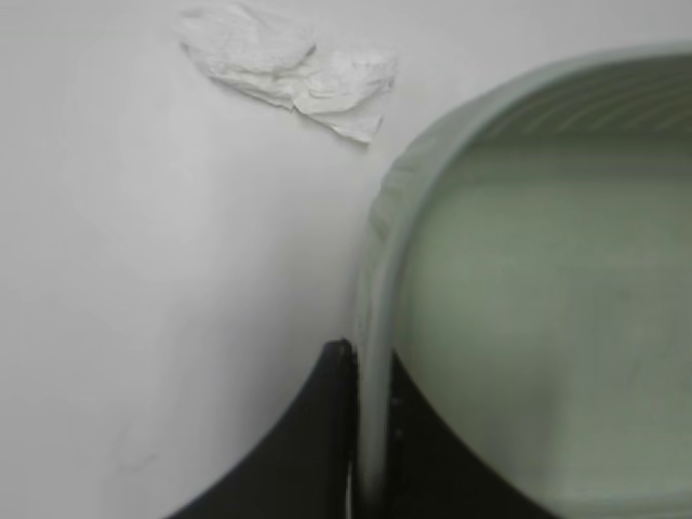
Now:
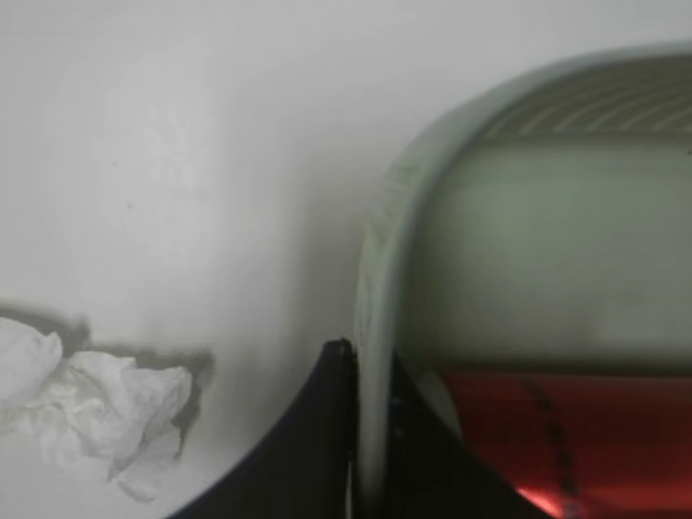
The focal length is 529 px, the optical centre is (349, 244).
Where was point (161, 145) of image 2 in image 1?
out of view
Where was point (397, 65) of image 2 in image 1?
out of view
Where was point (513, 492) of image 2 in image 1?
on the gripper
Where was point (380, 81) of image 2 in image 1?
out of view
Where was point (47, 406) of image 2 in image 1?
[307, 75]
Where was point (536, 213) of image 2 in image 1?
out of view
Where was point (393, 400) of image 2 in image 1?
on the gripper
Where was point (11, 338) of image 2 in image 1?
[290, 24]
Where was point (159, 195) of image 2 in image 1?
out of view
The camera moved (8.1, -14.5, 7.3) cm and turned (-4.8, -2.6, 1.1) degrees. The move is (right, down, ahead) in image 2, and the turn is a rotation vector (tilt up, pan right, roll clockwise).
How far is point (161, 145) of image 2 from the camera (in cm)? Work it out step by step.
In image 1: out of view, so can't triangulate
Depth by eye ≈ 16.2 cm
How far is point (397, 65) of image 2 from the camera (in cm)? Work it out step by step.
In image 1: out of view, so can't triangulate
Depth by eye ≈ 16.9 cm
